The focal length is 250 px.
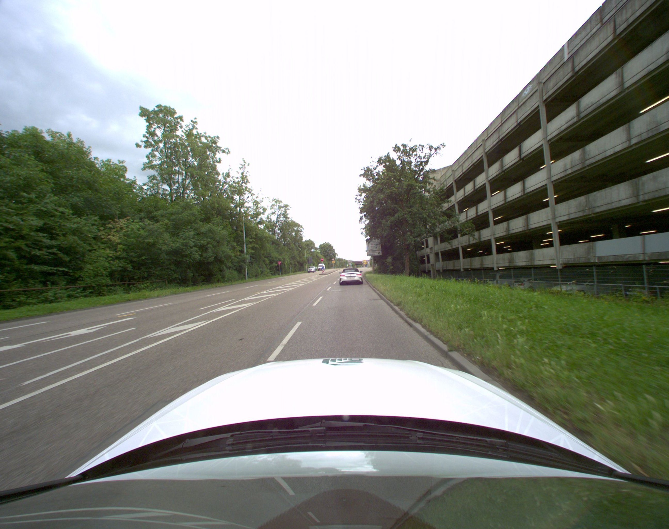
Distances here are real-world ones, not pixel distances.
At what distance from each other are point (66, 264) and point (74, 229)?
194cm

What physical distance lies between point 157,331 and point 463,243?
108 ft

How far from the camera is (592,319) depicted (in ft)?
14.8

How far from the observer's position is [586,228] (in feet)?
70.9

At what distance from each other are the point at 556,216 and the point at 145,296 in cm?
2757

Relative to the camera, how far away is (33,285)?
1170cm

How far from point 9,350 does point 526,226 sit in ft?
89.0

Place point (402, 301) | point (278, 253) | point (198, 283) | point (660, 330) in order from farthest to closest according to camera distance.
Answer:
1. point (278, 253)
2. point (198, 283)
3. point (402, 301)
4. point (660, 330)

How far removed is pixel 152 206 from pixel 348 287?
1940cm

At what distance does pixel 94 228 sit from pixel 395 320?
17.7 m

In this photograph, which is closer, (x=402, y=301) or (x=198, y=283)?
(x=402, y=301)

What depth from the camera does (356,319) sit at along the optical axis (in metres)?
7.14

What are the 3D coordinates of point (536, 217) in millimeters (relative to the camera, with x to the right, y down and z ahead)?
(15112, -3409, 19172)

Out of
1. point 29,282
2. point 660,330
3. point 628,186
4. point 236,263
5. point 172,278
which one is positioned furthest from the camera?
point 236,263

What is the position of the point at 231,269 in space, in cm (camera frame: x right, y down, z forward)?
(-1286, 71, 2976)

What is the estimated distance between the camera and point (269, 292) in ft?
54.3

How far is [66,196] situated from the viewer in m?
17.4

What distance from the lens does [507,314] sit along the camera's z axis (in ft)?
17.7

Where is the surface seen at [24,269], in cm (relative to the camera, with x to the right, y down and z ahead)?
(-1423, 28, 1132)

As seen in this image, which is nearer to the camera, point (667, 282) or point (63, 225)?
point (667, 282)

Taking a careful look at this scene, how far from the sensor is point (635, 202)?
41.3 ft

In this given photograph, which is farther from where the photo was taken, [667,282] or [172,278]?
[172,278]

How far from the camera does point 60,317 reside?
988 centimetres
